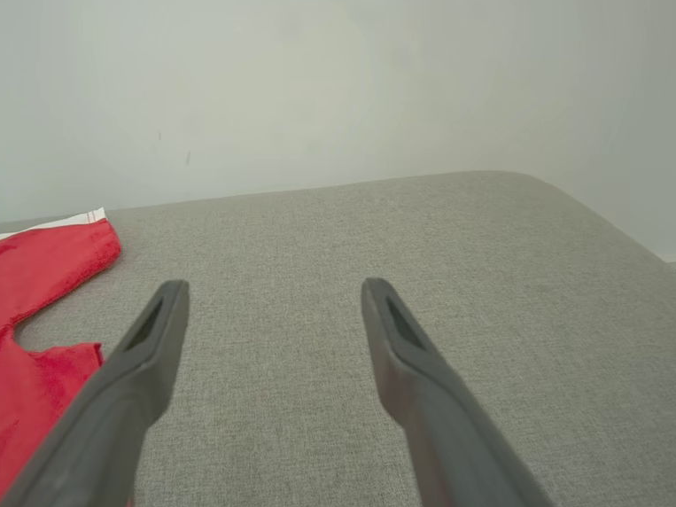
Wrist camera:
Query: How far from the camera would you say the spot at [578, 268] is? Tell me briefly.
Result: Depth: 34 cm.
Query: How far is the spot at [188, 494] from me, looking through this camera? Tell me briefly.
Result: Its depth is about 19 cm.
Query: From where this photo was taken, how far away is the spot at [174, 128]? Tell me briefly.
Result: It's about 56 cm away.
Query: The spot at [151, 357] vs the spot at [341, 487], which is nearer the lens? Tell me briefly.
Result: The spot at [151, 357], by the look of it.
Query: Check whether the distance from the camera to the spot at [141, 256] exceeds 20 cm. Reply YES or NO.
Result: YES
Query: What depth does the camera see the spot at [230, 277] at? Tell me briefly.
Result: 32 cm, roughly.
